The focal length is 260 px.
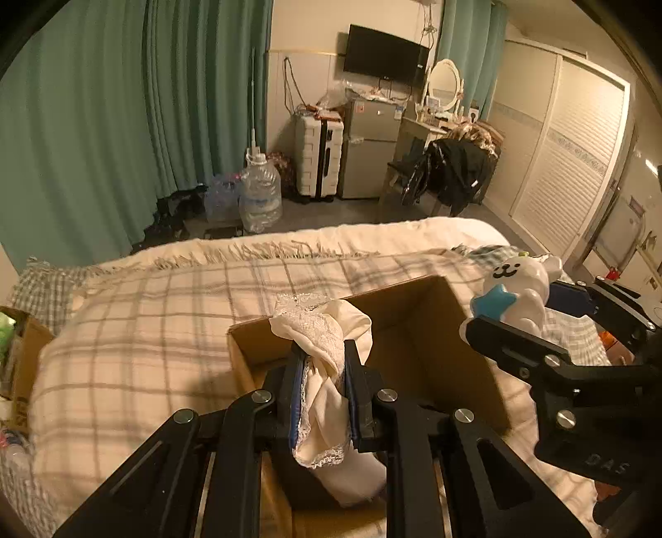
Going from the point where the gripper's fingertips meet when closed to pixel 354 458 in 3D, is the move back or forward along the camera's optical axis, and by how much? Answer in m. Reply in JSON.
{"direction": "forward", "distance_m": 0.041}

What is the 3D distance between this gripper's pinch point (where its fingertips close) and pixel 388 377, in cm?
19.5

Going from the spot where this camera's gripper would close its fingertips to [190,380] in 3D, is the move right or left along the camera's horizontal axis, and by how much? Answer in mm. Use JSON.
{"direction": "left", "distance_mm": 140}

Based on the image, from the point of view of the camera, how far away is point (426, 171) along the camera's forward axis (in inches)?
45.47

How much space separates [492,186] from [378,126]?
1502mm

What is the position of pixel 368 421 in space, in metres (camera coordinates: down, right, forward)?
(0.044, 0.015, 0.072)

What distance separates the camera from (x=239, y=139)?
1732 mm

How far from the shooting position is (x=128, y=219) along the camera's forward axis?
117.9cm

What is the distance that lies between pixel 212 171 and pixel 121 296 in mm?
1948

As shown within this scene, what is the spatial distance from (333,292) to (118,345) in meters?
0.293

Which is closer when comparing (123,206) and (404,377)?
(404,377)

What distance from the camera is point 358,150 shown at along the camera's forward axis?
5.328ft

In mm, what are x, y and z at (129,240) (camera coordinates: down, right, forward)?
(-259, -1168, 1214)

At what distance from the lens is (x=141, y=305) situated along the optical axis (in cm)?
28.0

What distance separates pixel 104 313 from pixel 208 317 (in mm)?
159

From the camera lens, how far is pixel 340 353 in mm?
107

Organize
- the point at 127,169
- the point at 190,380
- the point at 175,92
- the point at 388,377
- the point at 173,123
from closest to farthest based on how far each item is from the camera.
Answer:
the point at 190,380 < the point at 388,377 < the point at 127,169 < the point at 175,92 < the point at 173,123

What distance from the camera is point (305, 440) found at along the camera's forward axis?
0.086 metres

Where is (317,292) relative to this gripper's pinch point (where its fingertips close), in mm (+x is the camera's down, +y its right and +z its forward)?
(-21, -6, 228)

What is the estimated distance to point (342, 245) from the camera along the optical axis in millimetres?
560

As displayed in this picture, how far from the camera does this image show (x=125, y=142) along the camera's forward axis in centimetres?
101.7

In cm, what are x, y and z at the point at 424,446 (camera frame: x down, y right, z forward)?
(4.4, 2.8, 5.5)

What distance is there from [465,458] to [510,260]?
11.4cm

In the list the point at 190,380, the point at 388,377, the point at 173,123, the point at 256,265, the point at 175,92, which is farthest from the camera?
the point at 173,123

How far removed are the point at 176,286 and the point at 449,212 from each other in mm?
1440

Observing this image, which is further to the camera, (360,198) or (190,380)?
(360,198)
